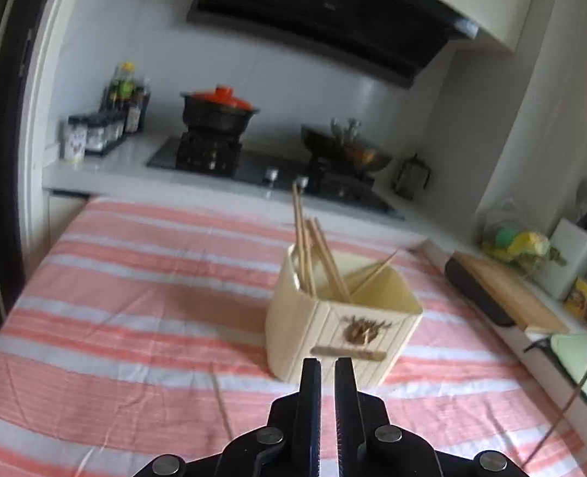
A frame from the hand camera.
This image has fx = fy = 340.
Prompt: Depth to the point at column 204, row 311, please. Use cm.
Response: About 44.6 cm from the camera.

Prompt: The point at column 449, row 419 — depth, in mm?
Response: I'd estimate 371 mm.

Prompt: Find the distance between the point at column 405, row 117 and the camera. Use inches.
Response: Depth: 52.8 in.

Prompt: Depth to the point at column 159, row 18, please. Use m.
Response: 0.980 m.

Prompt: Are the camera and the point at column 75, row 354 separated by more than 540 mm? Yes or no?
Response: No

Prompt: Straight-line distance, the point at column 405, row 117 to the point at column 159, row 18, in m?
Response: The distance is about 1.076 m.

